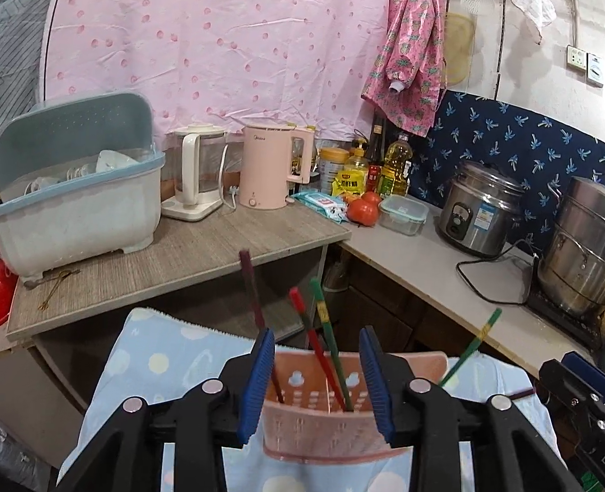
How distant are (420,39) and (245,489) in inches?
50.49

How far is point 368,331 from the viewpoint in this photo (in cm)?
11.0

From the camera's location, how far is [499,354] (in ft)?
1.420

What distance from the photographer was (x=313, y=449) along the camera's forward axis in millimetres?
241

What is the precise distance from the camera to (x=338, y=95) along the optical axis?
0.983 metres

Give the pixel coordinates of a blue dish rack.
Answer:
[76,203]

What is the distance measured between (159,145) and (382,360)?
0.731 m

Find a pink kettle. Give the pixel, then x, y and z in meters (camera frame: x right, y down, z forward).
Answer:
[270, 170], at (-0.086, -0.201, 0.721)

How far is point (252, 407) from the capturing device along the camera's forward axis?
0.075m

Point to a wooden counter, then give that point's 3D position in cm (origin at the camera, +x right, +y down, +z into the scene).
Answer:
(206,257), at (-18.8, 2.0, 52.3)

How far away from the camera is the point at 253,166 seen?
71.7 cm

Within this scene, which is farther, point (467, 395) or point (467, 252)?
point (467, 252)

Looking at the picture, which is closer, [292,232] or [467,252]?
[292,232]

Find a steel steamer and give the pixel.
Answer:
(595, 243)

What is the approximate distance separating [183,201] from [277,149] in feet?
0.891

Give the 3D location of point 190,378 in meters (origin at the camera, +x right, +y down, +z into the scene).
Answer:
(-0.158, 0.181, 0.333)

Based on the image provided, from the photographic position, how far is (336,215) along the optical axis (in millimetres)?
807

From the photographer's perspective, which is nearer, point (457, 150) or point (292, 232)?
point (292, 232)

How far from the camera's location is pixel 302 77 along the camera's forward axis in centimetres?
83.1

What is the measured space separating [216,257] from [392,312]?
53.5 cm

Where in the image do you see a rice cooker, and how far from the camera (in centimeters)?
(478, 215), 67.9 centimeters

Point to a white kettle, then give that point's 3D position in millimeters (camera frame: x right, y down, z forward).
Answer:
(198, 179), at (-257, -164, 638)

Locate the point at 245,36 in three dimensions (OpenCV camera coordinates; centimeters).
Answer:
(-17.3, -60.7, 62.5)
